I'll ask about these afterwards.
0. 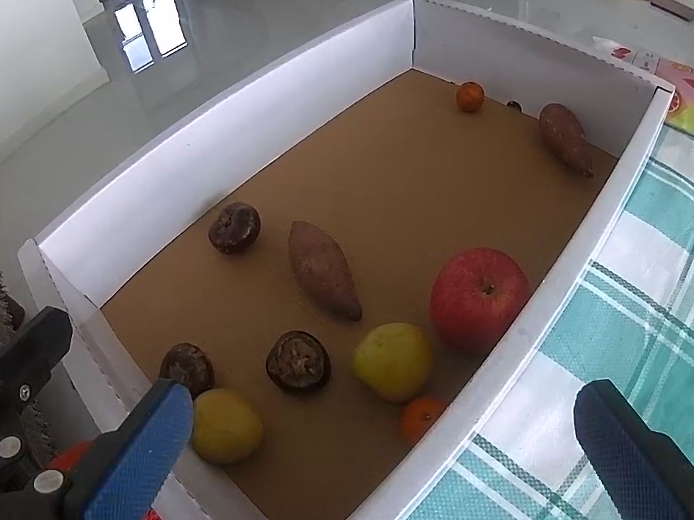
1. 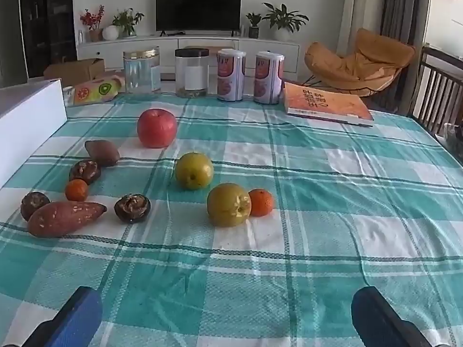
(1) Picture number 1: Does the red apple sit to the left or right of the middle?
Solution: left
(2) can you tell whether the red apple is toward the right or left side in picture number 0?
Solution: right
